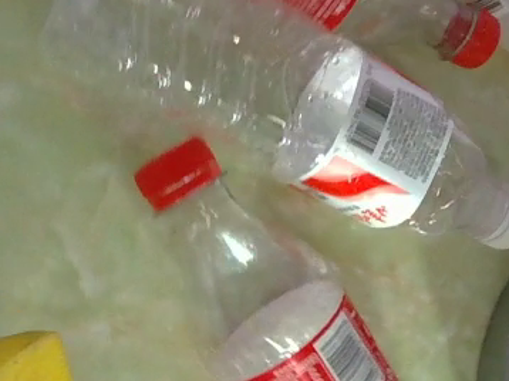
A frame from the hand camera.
Operator: Should someone who says the bottle at (x=151, y=22) appears left of the gripper in the wrist camera view be corrected?
[1] no [2] yes
Robot: 1
Operator: Suppose someone rolled the barcode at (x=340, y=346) directly at the bottle at (x=151, y=22). Would it head toward the left or right of the photo?
[1] left [2] right
Robot: 1
Operator: Would the barcode mostly fit inside a crop of the image's right half?
[1] no [2] yes
Robot: 2
